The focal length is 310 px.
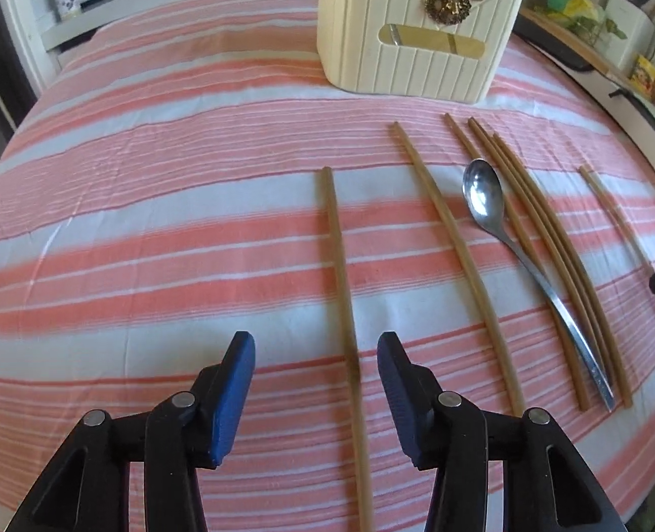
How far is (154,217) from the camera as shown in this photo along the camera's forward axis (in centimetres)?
15.7

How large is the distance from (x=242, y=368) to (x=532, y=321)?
0.148 meters

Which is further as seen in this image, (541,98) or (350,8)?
(541,98)

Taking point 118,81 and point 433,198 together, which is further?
point 118,81

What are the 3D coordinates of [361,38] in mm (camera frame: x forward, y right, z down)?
(187, 28, -169)

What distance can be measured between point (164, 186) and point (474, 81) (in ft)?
0.868

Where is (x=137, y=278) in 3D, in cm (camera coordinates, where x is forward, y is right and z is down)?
(13.9, -9.7, 0.7)

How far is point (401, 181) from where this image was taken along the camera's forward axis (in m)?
0.183

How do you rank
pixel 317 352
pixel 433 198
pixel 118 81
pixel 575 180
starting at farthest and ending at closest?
pixel 118 81
pixel 575 180
pixel 433 198
pixel 317 352

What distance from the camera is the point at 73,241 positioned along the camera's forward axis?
145 mm

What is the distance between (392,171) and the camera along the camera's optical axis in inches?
7.34

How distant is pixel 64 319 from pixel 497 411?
0.740 feet

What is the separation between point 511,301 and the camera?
0.149 metres

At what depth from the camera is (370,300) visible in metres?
0.145

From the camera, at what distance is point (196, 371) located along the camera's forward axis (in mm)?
122

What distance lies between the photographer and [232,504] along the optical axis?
0.311 ft

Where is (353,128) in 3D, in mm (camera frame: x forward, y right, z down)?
(204, 19, -96)

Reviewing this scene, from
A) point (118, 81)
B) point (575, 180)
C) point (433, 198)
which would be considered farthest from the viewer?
point (118, 81)

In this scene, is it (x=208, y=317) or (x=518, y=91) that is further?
(x=518, y=91)

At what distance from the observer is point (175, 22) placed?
32.8 centimetres

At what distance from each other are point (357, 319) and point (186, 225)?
10.3cm

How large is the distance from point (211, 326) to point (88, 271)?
84 millimetres

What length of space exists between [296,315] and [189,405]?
0.072 meters
